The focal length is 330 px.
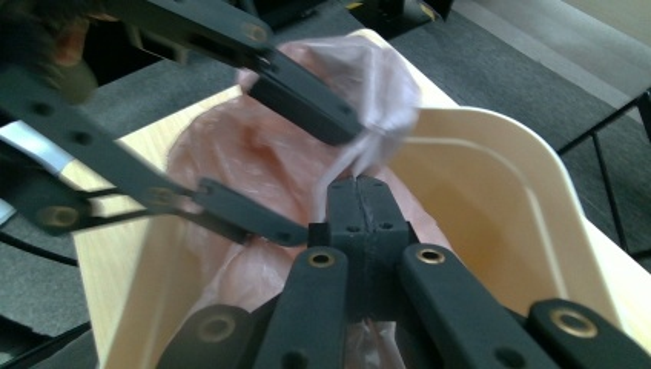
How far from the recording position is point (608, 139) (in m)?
1.264

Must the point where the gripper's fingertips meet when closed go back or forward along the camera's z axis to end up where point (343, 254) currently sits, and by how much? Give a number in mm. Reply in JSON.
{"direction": "back", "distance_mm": 42}

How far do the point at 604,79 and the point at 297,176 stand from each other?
1818 mm

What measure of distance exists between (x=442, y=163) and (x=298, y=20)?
1761 millimetres

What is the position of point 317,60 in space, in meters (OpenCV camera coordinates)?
(-0.003, -0.047, 0.129)

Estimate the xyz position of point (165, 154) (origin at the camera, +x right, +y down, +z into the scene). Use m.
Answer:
(-0.255, -0.046, 0.531)

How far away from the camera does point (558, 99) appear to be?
137.9cm

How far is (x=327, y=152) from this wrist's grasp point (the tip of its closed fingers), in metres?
0.020

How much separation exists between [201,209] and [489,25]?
6.359ft

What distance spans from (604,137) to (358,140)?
1.586 meters

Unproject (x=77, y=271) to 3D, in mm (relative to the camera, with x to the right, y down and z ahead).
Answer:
(-862, 306, 1154)

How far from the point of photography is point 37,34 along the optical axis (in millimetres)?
91

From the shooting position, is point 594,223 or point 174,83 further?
point 174,83

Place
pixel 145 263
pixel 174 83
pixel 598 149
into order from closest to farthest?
pixel 145 263, pixel 598 149, pixel 174 83

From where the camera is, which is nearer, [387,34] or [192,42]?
[192,42]

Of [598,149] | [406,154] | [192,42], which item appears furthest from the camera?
[598,149]

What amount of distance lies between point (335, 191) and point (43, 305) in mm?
1444

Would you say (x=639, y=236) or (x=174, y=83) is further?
(x=174, y=83)

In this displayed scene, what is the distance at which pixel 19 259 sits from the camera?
3.924 ft

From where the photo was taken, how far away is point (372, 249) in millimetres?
77

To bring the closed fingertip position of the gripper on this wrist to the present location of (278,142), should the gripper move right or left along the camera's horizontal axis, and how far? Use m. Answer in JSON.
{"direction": "left", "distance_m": 0.028}

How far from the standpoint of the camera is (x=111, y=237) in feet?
1.528

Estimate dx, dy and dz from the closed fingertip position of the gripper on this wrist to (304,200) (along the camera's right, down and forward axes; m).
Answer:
(-0.016, 0.000, 0.011)

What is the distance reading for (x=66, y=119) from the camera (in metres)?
0.089

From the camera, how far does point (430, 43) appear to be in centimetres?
160.8

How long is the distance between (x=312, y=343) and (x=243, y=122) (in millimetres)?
114

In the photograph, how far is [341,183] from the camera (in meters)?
0.098
